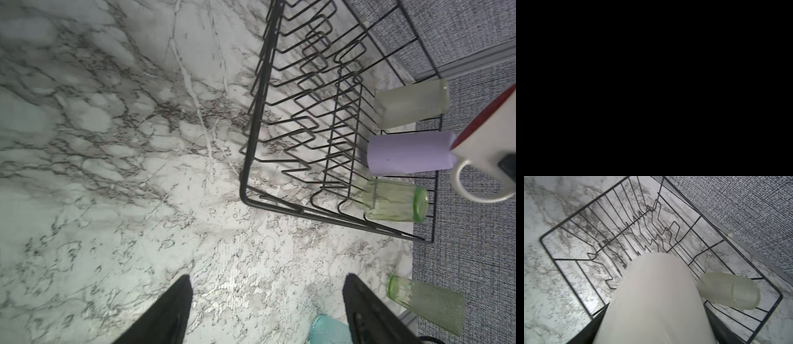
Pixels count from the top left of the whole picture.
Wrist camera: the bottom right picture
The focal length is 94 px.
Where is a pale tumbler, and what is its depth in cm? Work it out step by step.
Position in the image: (728, 291)
Edges: (726, 305), (731, 274)
Size in pixels = sqrt((731 - 726)**2 + (305 - 274)**2) = 31 px
Actual size ~ 6.5 cm
Distance = focal length * actual size / size in pixels = 94 * 6.5 / 31 = 19.7 cm
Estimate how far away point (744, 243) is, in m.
0.367
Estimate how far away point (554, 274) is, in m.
0.307
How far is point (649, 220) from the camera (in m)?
0.354
